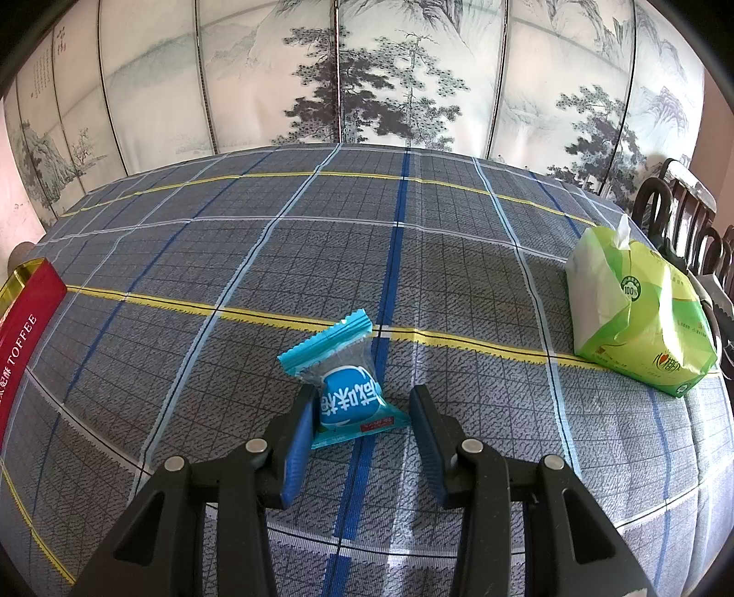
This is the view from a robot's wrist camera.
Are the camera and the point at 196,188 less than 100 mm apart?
No.
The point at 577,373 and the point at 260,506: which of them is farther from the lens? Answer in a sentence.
The farther one is the point at 577,373.
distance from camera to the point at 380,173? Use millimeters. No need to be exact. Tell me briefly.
297 mm, roughly.
